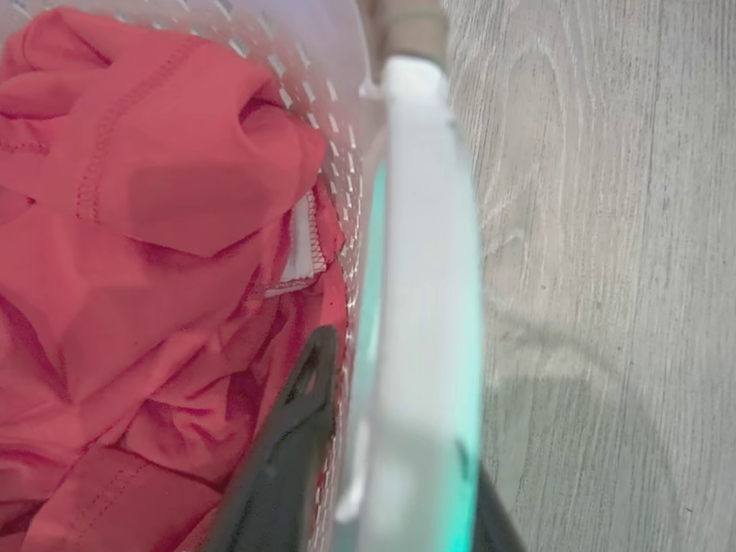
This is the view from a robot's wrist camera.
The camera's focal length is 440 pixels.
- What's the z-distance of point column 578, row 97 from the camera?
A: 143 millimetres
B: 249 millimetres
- B: 249 millimetres
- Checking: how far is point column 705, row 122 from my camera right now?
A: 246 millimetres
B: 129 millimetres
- A: 246 millimetres
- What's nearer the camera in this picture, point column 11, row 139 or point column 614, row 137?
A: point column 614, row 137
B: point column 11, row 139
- B: point column 11, row 139
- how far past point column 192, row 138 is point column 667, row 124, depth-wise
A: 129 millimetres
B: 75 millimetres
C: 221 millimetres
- A: 129 millimetres
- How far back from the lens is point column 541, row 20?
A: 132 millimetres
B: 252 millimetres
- B: 252 millimetres
